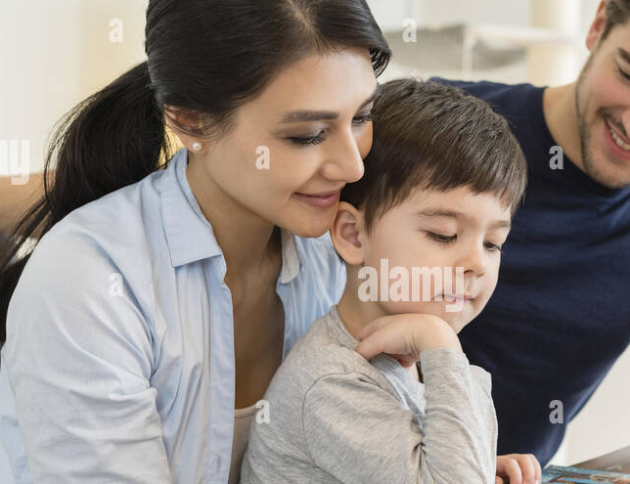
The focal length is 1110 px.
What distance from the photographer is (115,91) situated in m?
1.20

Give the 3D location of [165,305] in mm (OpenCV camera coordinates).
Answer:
(-141, 61, 1063)

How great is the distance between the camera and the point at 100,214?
1.08m

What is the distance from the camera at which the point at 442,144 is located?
1.09 meters

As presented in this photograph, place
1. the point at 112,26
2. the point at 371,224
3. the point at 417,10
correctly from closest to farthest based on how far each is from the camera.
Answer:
the point at 371,224, the point at 112,26, the point at 417,10

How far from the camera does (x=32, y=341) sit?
98 cm

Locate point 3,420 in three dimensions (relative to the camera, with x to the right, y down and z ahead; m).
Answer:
(-0.30, 0.18, 1.10)

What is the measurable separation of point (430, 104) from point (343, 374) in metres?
0.31

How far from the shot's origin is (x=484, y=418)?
103cm

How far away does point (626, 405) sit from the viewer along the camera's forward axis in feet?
8.90

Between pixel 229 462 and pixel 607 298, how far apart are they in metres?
0.77

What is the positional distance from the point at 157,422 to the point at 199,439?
0.09 meters

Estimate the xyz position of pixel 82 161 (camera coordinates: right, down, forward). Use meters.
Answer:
(-0.24, -0.08, 1.20)

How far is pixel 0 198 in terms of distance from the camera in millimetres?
1365

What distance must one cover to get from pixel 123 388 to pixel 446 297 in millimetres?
324

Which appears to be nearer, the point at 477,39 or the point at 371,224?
the point at 371,224

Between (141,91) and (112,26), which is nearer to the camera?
(141,91)

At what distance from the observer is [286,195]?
1062 millimetres

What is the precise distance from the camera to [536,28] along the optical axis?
2.53m

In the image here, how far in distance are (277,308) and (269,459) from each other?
0.84 ft

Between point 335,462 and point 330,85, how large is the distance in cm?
35

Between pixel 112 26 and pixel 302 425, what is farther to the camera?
pixel 112 26

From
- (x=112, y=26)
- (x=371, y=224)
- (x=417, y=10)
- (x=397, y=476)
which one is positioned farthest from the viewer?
(x=417, y=10)
